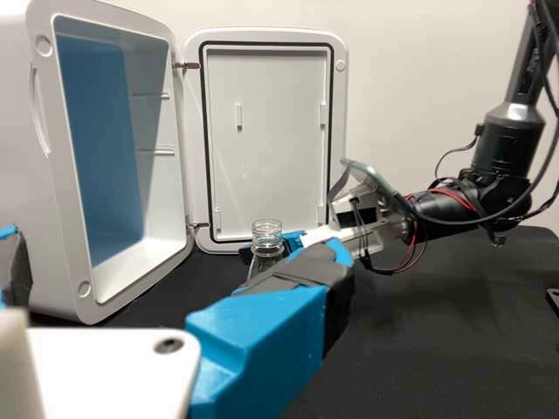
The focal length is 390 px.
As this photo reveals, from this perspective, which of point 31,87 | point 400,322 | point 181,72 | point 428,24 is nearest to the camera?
point 31,87

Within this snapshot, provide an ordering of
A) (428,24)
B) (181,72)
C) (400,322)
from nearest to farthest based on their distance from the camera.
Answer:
(400,322)
(181,72)
(428,24)

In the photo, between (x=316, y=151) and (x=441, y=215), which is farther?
(x=316, y=151)

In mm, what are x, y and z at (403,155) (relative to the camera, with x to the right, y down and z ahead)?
(257, -113, 802)

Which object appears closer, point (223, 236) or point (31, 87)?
point (31, 87)

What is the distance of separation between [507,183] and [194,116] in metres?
0.434

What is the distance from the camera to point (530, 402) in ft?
1.166

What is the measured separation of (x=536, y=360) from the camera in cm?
41.1

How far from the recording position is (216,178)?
638mm

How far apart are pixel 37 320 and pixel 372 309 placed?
417 mm

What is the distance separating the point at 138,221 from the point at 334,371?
1.398 feet

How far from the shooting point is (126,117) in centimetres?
62.0

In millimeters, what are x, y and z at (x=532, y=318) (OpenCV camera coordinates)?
(312, 131, 485)

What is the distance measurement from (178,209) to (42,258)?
0.236 m

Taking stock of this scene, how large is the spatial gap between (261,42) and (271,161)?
18.1cm

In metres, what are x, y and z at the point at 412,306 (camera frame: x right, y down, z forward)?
(0.176, 0.125, 0.511)

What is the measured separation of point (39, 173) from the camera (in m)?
0.398

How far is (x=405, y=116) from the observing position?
30.64 inches

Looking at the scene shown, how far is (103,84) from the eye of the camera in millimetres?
602

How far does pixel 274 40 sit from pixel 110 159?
32.1 centimetres

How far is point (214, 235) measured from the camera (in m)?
0.662

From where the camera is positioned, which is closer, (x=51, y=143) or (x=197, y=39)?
(x=51, y=143)

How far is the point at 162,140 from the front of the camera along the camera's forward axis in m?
0.613
